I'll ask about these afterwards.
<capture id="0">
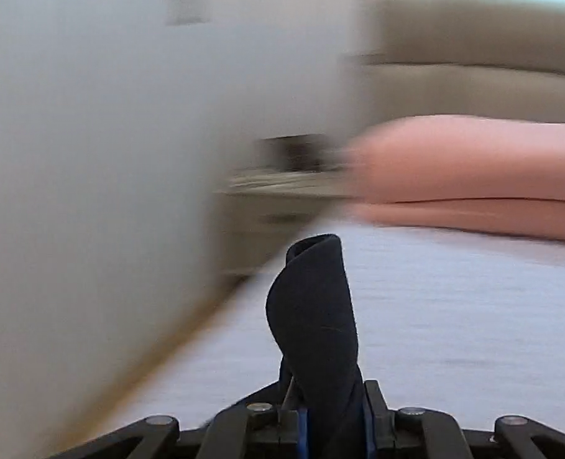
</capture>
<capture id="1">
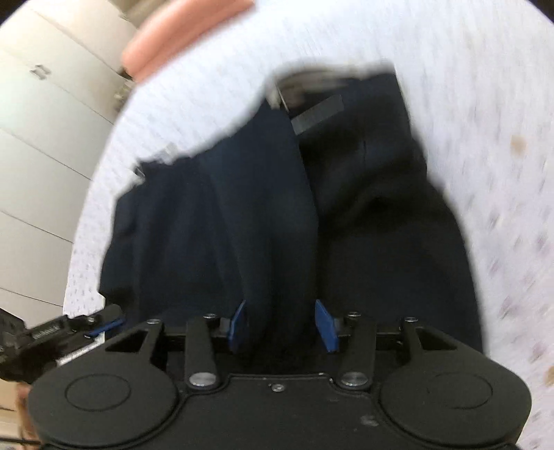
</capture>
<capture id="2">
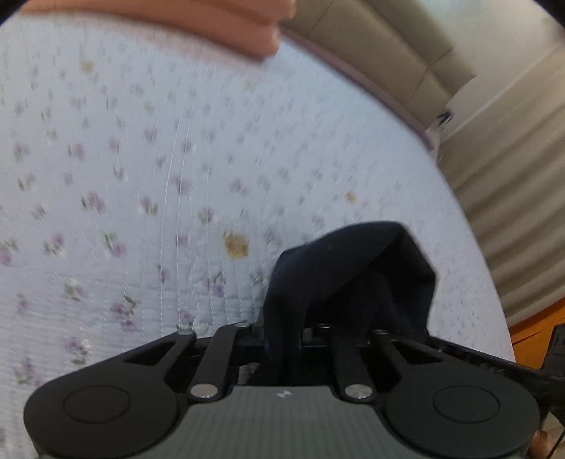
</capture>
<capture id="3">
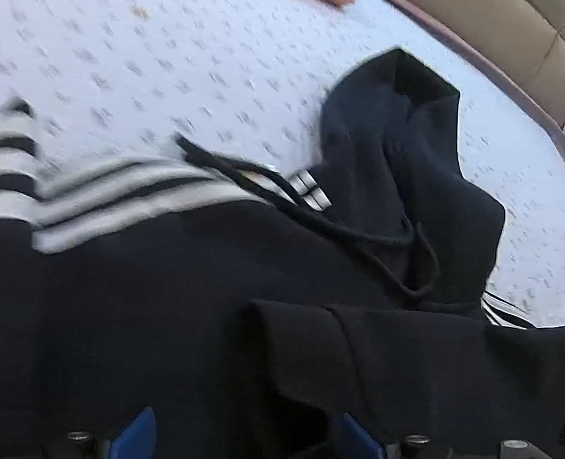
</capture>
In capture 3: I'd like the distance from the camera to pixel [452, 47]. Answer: about 1.34 meters
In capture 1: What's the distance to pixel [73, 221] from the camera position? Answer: about 1.12 meters
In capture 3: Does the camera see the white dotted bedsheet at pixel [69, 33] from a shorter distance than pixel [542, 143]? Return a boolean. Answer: true
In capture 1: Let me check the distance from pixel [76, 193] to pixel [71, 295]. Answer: about 0.98 meters
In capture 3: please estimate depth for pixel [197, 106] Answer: about 0.35 meters
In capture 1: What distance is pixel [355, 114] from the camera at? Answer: about 0.22 meters
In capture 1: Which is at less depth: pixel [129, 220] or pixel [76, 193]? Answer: pixel [129, 220]
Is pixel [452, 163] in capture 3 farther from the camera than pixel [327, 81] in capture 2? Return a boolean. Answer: false
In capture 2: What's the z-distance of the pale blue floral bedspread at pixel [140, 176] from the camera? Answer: about 0.16 meters
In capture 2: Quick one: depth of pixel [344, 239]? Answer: about 0.14 meters
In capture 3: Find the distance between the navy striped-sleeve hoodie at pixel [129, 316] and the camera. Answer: about 0.19 meters
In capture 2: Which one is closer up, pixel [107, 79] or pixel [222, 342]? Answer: pixel [222, 342]
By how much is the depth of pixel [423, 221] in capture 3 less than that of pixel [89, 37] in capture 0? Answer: 0.76 meters
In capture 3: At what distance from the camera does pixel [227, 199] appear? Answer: about 0.25 meters
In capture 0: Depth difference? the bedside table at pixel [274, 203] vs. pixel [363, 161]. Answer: about 0.61 meters
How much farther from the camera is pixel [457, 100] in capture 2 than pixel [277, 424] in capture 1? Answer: 1.32 meters
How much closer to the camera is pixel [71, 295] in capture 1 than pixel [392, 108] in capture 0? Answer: 1.02 meters
